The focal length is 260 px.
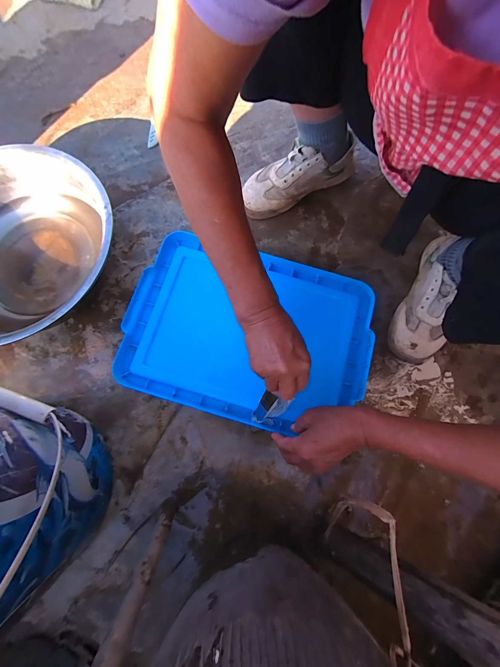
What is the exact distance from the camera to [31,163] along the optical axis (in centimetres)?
47.7

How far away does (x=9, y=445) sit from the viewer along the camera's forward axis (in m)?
0.262

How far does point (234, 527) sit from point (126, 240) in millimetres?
546

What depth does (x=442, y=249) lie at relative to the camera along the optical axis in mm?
450

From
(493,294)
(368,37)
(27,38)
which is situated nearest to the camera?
(368,37)

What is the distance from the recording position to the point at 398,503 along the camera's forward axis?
42.8 centimetres

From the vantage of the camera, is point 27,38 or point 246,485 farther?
point 27,38

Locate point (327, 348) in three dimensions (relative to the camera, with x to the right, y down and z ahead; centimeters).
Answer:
(14.0, 2.7, 47.5)

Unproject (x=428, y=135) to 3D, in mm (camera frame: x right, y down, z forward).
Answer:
(124, -138, 182)

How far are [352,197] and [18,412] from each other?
25.78 inches

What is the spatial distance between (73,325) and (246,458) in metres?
0.392

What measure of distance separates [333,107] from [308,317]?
12.60 inches

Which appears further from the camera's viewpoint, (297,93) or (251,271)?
(297,93)

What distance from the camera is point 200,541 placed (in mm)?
408

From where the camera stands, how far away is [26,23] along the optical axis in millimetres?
620

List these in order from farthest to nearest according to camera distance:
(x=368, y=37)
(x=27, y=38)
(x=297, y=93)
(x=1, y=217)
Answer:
1. (x=27, y=38)
2. (x=1, y=217)
3. (x=297, y=93)
4. (x=368, y=37)

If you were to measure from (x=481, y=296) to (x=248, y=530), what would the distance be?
45.0 cm

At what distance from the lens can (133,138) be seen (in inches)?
22.20

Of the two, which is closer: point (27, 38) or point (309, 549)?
point (309, 549)

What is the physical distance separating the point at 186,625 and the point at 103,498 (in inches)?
8.74

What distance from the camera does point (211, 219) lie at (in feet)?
0.906

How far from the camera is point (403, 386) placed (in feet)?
1.537

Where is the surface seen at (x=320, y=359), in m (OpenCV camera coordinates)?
(0.128, 0.046, 0.472)
